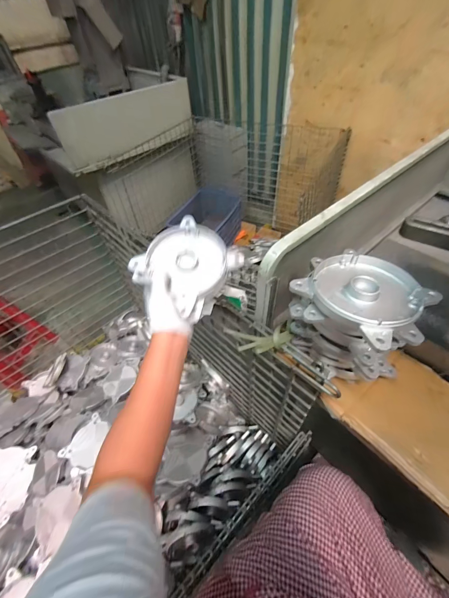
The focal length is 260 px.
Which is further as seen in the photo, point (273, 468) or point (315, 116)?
point (315, 116)

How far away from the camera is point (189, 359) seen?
1086 millimetres

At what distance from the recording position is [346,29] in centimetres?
109.7

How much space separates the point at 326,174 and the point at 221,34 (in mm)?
1065

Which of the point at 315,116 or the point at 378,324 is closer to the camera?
the point at 378,324

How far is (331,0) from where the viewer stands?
107.3 cm

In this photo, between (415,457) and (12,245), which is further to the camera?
(12,245)

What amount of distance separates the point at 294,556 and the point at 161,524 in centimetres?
49.8

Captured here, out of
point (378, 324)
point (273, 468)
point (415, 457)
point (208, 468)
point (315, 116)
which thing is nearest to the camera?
point (378, 324)

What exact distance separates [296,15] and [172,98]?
0.71 m

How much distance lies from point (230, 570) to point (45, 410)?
0.98 metres

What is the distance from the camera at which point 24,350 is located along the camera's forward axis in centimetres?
108.8

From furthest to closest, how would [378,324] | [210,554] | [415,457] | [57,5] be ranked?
1. [57,5]
2. [210,554]
3. [415,457]
4. [378,324]

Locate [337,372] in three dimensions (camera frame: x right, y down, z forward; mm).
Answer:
(206, 133, 467)

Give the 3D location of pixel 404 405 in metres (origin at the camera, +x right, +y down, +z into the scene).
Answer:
(0.322, 0.190, 0.459)

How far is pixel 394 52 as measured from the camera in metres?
1.03

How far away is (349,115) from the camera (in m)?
1.26

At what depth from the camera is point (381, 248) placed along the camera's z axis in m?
0.68

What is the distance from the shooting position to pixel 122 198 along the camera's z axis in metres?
1.38

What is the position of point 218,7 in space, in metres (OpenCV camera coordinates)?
(-0.034, -1.653, 1.454)

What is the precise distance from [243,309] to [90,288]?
2.765ft

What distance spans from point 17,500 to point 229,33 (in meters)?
2.43

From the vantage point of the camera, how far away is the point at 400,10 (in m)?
0.95
